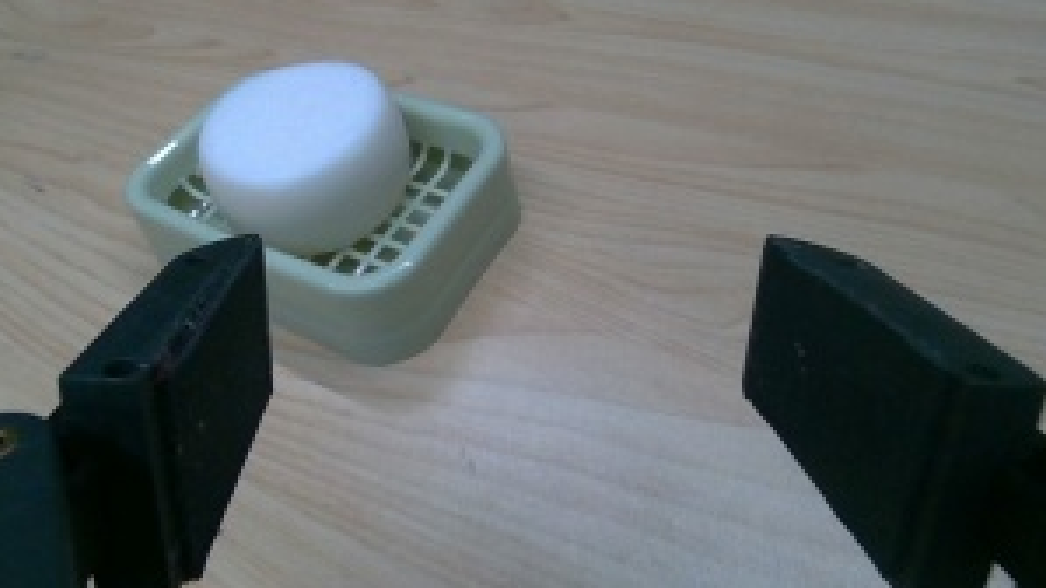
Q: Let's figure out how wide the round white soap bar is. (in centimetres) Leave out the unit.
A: 6.3
